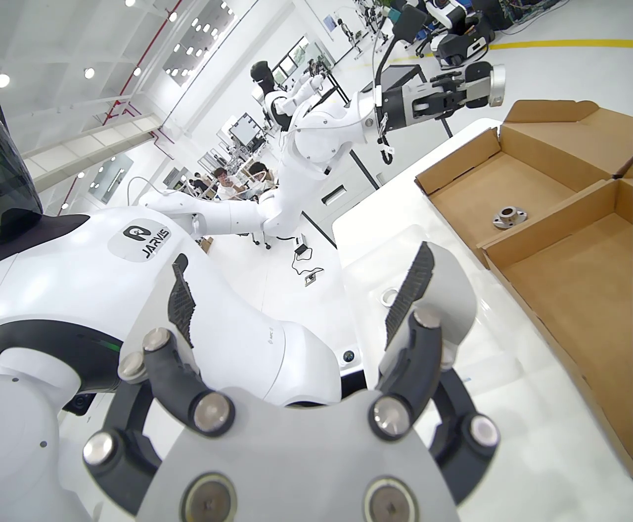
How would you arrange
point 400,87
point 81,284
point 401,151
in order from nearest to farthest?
point 81,284, point 400,87, point 401,151

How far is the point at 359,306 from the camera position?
58.0cm

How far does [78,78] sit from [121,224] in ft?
18.25

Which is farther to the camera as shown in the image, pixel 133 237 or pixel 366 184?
pixel 366 184

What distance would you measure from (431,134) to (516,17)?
327.3 centimetres

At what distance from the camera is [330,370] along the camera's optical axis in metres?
0.56

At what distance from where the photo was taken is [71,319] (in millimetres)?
259

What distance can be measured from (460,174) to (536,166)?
0.17 meters

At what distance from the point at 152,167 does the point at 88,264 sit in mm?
6548

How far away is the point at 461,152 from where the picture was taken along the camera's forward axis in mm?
583

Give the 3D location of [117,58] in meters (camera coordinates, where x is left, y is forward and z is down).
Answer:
(3.255, 3.850, -3.426)

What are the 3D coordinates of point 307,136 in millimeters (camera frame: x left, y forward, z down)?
(-4, 378, -189)

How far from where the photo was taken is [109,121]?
16.522 feet

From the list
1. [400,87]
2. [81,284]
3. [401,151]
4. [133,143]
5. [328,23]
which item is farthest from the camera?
[133,143]

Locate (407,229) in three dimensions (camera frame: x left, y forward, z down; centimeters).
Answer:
(-27.3, 62.1, -6.5)

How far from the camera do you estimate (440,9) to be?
100.71 inches

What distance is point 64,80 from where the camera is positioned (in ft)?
11.12

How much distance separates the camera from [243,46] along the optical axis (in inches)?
171.84

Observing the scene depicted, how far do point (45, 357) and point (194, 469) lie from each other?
0.35 m

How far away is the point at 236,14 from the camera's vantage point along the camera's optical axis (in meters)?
4.06

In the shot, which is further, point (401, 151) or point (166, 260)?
point (401, 151)

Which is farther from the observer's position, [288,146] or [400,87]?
[288,146]

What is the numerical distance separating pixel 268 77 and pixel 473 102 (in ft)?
5.91
